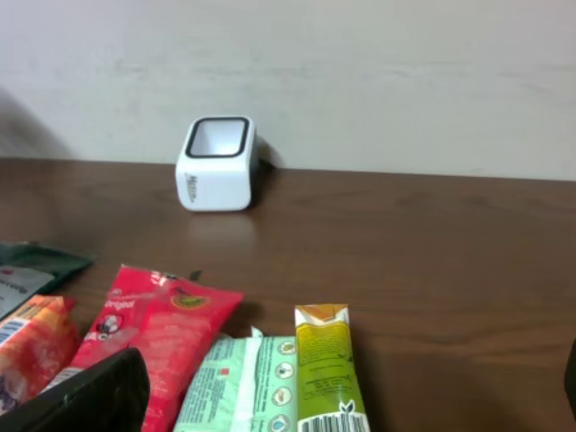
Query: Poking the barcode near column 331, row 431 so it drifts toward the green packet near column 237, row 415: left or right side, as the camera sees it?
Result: right
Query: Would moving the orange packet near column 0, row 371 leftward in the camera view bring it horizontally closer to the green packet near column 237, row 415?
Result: no
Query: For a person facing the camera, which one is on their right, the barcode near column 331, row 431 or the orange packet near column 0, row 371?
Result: the orange packet
